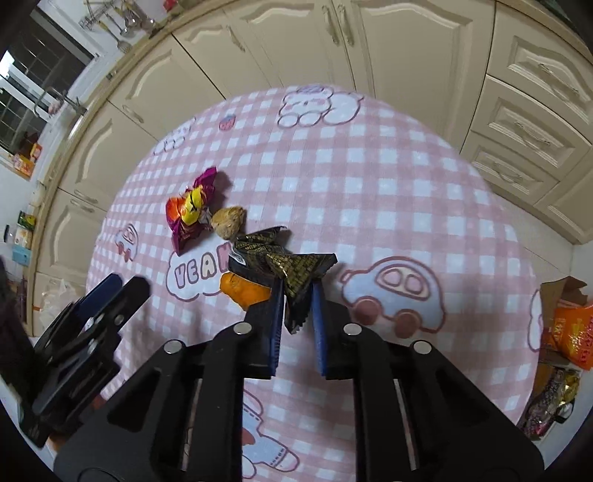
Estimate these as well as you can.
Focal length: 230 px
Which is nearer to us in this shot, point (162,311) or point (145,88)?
Point (162,311) is in front.
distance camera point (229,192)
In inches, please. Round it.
Approximately 8 inches.
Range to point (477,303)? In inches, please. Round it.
Point (477,303) sits about 4 inches away.
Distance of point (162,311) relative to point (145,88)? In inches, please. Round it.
Just about 42 inches.
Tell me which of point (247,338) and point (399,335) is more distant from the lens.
Point (399,335), by depth.
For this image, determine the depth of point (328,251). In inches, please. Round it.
It's roughly 6 inches from the lens.
